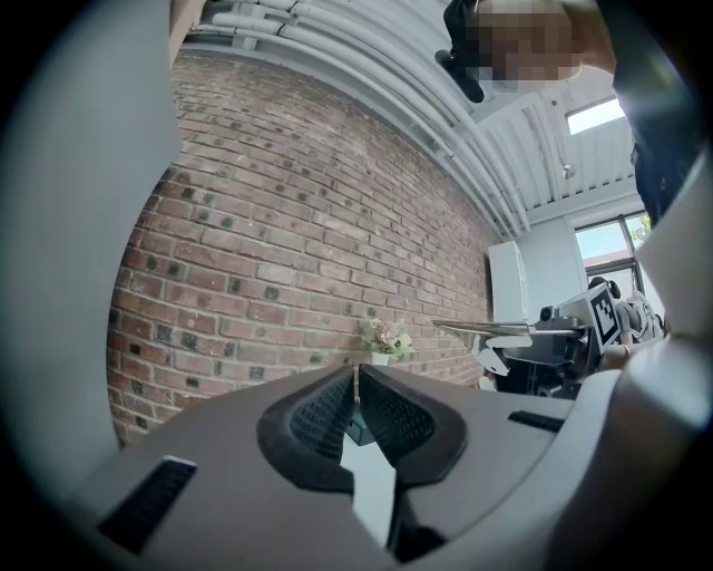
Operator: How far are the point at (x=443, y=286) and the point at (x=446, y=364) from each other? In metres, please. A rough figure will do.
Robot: approximately 0.49 m
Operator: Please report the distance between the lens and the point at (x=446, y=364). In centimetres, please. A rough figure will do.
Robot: approximately 92 cm
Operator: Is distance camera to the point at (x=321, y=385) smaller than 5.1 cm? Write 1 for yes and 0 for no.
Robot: 0
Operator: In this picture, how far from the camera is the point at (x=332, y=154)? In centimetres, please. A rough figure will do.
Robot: approximately 68 cm
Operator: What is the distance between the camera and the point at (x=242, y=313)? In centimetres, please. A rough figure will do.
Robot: approximately 42 cm
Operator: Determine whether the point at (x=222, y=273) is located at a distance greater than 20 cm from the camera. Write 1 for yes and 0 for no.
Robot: 1
